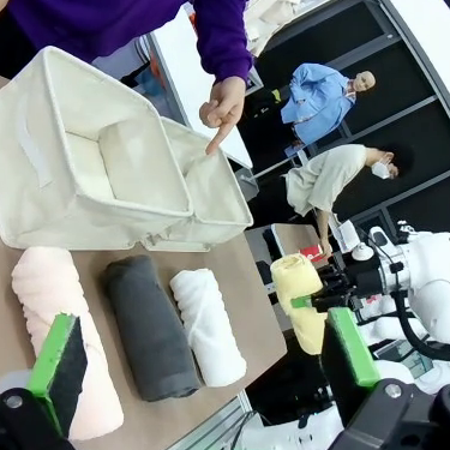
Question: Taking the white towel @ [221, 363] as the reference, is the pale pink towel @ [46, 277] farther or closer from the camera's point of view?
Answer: closer

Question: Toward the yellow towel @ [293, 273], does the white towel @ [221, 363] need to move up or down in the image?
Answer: up

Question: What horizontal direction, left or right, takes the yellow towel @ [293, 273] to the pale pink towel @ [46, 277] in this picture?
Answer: left

